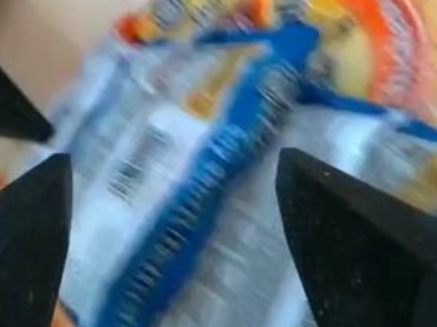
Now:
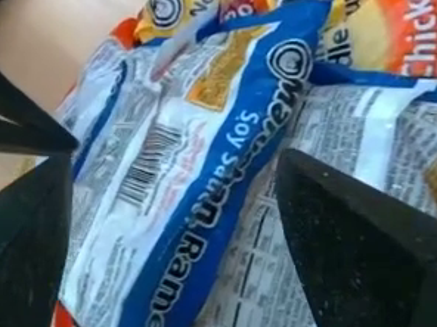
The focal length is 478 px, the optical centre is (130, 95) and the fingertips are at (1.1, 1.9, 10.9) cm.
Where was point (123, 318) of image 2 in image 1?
[100, 297]
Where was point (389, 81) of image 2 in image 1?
[364, 109]
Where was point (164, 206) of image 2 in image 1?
[147, 202]
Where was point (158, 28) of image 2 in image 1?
[159, 28]
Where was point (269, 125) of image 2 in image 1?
[250, 139]
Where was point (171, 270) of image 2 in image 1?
[150, 260]
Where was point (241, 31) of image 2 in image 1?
[234, 47]
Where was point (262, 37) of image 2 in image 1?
[252, 56]
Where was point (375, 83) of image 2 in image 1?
[352, 109]
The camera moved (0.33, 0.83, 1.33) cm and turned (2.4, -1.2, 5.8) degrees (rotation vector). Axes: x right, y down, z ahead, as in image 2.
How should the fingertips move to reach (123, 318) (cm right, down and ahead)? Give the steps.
Match in image 1: (100, 297)
Lens distortion: small
Without the rotation = (100, 297) rotated by (-2.4, 1.2, -5.8) degrees = (132, 322)
Disparity in x = 132 - 123 = 9 px, too small to triangulate
Depth ≈ 15.7 cm
Right of the camera = (x - centre x) × depth / focal length = (123 - 130) × 15.7 / 478 = -0.2 cm
Down from the camera = (y - centre y) × depth / focal length = (318 - 95) × 15.7 / 478 = 7.3 cm
Offset = (right, down, depth) - fingertips = (-0.2, 7.3, 15.7) - (1.1, 1.9, 10.9) = (-1.3, 5.4, 4.8) cm
Between the fingers? no
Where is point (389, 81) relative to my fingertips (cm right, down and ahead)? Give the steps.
Match in image 1: (364, 109)
Lens distortion: small
Without the rotation = (364, 109) rotated by (-2.4, 1.2, -5.8) degrees = (378, 105)
Disparity in y = 105 - 81 = 24 px
Pixels from centre = 105 - 95 = 10 px
Depth = (focal length × move down - pixels from centre × move ahead) / disparity = (478 × 0.83 - 10 × 1.33) / 24 = (396.74 - 13.3) / 24 = 383.44 / 24 = 16.0 cm
Right of the camera = (x - centre x) × depth / focal length = (389 - 130) × 16.0 / 478 = 8.7 cm
Down from the camera = (y - centre y) × depth / focal length = (81 - 95) × 16.0 / 478 = -0.5 cm
Offset = (right, down, depth) - fingertips = (8.7, -0.5, 16.0) - (1.1, 1.9, 10.9) = (7.6, -2.4, 5.1) cm
Between the fingers? no
